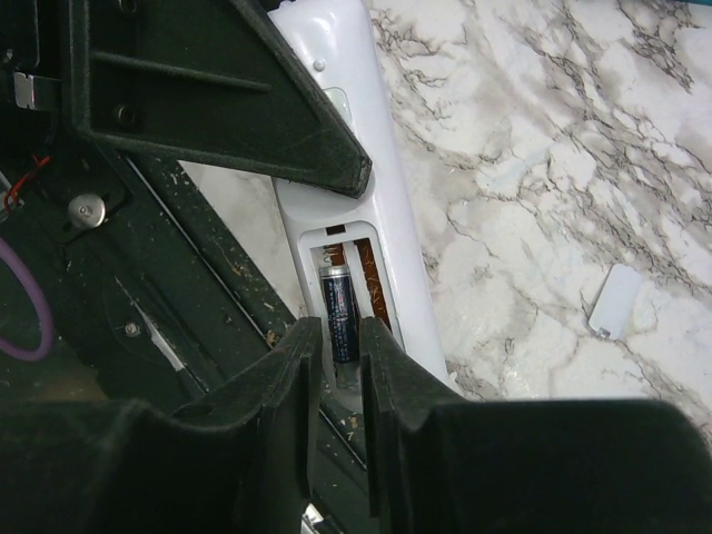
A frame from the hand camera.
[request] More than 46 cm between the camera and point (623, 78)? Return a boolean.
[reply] false
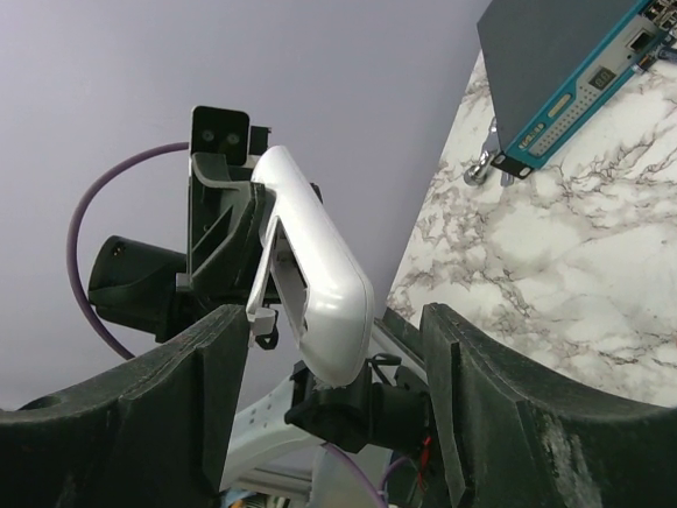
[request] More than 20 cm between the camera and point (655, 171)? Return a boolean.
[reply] true
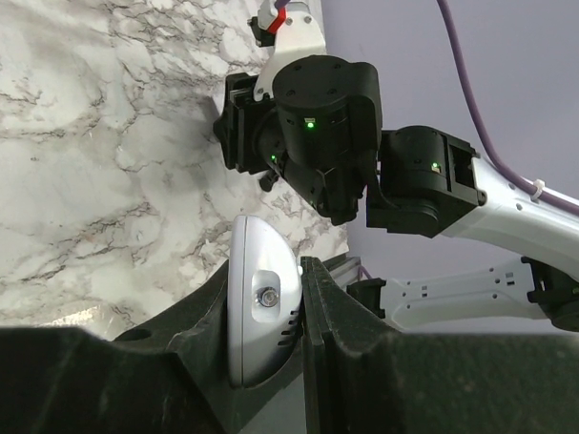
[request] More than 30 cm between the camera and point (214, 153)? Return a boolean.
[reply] true
